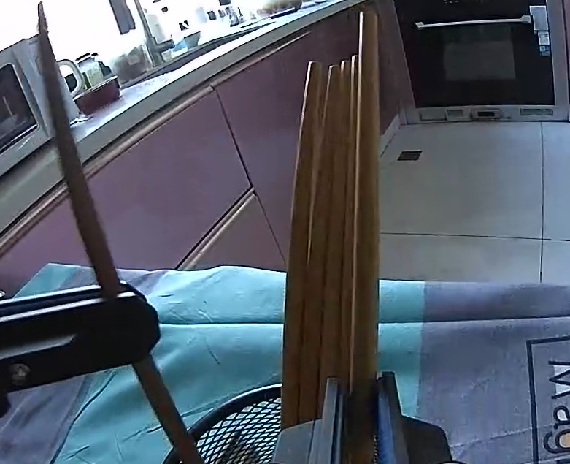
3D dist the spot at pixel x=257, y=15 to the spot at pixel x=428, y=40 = 0.9 meters
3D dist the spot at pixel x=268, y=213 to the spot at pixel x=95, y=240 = 1.2 meters
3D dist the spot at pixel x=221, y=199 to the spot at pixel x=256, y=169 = 0.2 meters
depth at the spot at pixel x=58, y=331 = 0.1 meters
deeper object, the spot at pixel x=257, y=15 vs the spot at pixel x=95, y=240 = the spot at pixel x=257, y=15
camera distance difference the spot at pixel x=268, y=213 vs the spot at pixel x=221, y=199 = 0.2 meters
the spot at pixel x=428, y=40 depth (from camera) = 2.1 meters
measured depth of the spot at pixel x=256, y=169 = 1.3 meters
